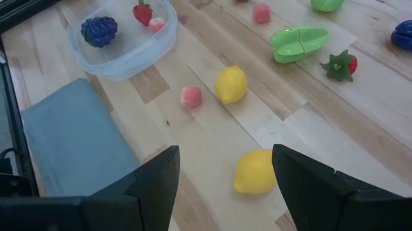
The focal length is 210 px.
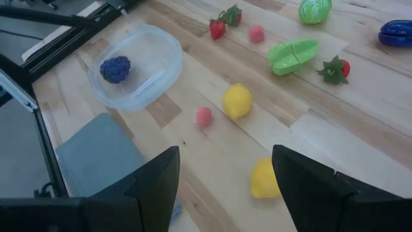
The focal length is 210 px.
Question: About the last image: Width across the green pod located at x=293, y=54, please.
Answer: 4cm

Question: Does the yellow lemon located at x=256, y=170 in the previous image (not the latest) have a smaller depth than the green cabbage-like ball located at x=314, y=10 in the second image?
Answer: yes

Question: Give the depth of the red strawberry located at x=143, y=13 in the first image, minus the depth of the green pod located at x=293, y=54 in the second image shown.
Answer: 6cm

